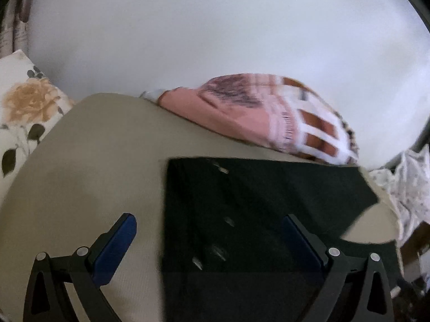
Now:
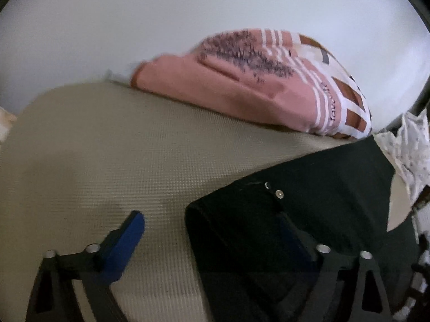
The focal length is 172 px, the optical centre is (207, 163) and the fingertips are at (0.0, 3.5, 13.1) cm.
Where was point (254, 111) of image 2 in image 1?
[225, 128]
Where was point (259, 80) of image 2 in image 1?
[230, 108]
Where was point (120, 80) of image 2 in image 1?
[150, 99]
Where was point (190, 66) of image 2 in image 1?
[192, 97]
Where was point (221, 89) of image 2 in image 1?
[206, 113]
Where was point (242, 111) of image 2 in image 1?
[218, 127]
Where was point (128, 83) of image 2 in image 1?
[155, 102]
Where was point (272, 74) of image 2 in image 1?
[244, 105]
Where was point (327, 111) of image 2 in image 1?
[281, 132]
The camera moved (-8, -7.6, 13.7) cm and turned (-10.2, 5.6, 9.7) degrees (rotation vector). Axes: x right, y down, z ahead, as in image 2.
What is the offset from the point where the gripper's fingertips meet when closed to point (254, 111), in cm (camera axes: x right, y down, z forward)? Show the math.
In image 1: (225, 128)
Lens distortion: small
Without the rotation = (225, 128) rotated by (10.2, -5.6, -9.7) degrees = (200, 94)
Disparity in x = 200 - 254 = -54 px
Pixels from centre = 200 - 207 = -7 px
Depth = (focal length * move right - pixels from centre * move ahead) / disparity = (172 * (-8) - (-7) * 13.7) / (-54) = (-1376 - (-95.9)) / (-54) = -1280.1 / (-54) = 23.7 cm
Right of the camera ~ 6.9 cm
Down from the camera ~ -7.5 cm
From the fingertips = (right, down, depth) - fingertips = (6.9, -7.5, 23.7) - (0.0, 3.5, 13.1) = (6.9, -11.0, 10.6) cm
Would the fingertips close on that exact spot? no
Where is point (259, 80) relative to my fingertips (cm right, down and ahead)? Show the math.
In image 1: (230, 108)
Lens distortion: too large to triangulate
Depth ~ 20.6 cm
Right of the camera ~ 7.0 cm
Down from the camera ~ -11.3 cm
From the fingertips = (right, down, depth) - fingertips = (7.0, -11.3, 20.6) - (0.0, 3.5, 13.1) = (7.0, -14.8, 7.5) cm
Would the fingertips close on that exact spot? no
